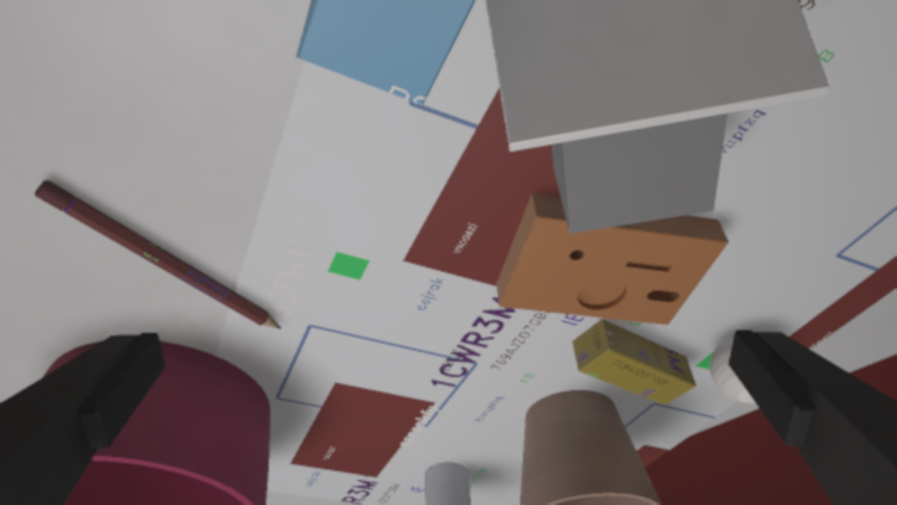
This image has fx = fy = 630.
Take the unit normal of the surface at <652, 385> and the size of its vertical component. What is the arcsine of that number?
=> approximately 90°
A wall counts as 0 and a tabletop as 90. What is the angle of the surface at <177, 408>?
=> approximately 6°
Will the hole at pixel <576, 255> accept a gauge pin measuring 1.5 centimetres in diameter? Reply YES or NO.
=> NO
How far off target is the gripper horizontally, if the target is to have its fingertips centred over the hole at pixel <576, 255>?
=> approximately 16.2 centimetres
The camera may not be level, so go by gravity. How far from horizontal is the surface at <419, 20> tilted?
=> approximately 0°
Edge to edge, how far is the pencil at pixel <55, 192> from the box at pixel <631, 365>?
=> approximately 17.1 centimetres
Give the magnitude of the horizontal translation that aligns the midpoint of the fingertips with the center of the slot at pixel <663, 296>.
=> approximately 21.5 centimetres
